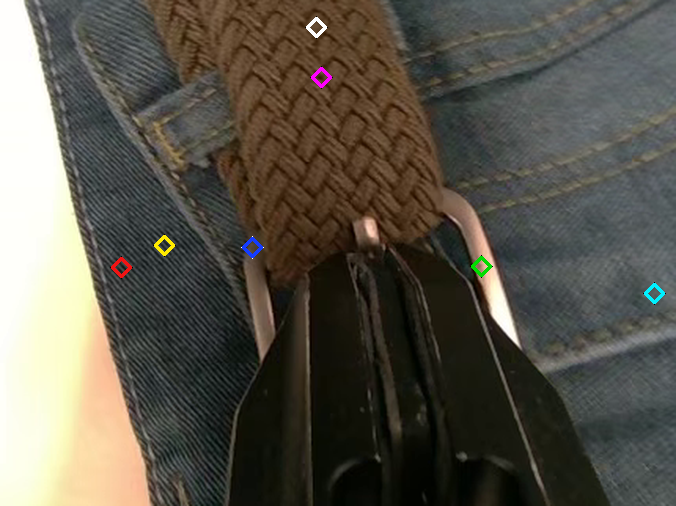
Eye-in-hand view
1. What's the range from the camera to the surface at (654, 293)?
10.5 cm
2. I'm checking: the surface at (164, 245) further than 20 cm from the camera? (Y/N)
N
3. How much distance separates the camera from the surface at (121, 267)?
11.1 cm
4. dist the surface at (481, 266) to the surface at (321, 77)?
3.7 cm
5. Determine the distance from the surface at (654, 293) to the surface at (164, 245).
8.6 cm
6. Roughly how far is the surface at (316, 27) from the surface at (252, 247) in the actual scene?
3.4 cm
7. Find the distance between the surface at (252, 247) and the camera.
9.3 cm
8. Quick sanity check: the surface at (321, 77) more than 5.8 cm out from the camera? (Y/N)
Y
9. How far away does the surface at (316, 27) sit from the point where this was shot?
9.1 cm
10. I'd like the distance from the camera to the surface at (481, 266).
9.1 cm
